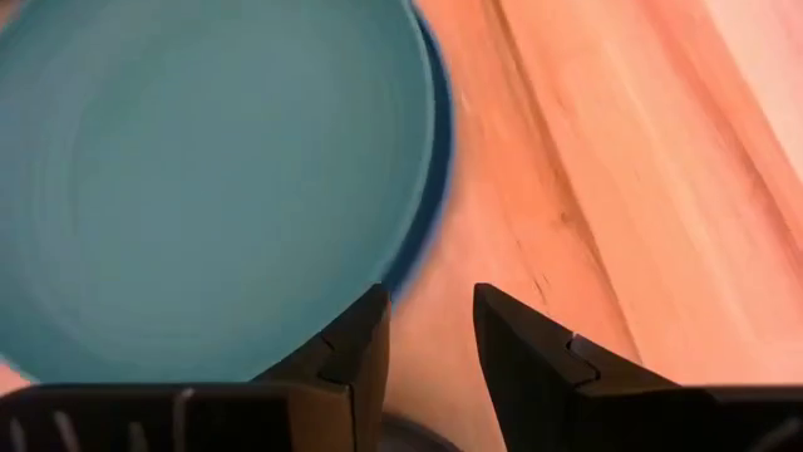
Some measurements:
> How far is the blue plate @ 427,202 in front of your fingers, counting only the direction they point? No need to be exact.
4 in
